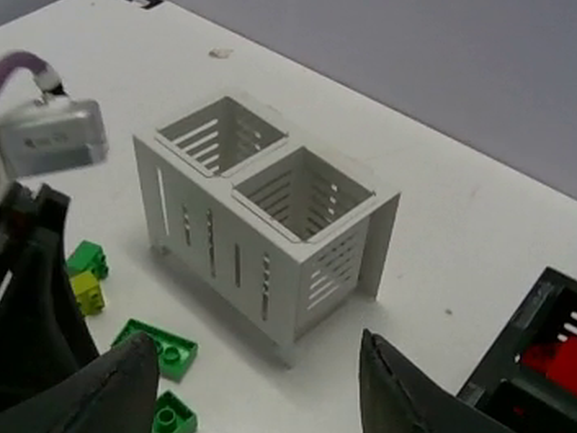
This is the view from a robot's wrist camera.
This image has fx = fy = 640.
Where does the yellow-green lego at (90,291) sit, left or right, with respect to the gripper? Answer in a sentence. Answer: For alignment with the yellow-green lego at (90,291), the direction of travel is left.
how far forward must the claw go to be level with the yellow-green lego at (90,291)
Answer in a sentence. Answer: In the pointing direction, the distance still to close between the jaws and the yellow-green lego at (90,291) is 0.245 metres.
